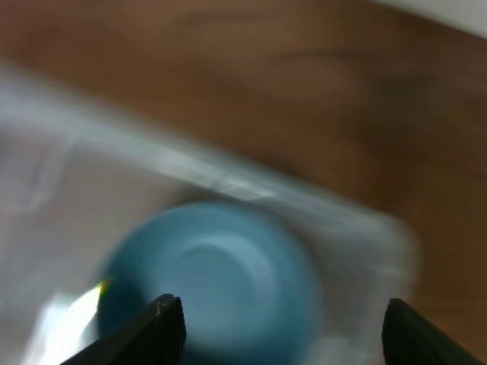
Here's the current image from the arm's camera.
does the dark blue bowl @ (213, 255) fall within 0.1 m of gripper tips
No
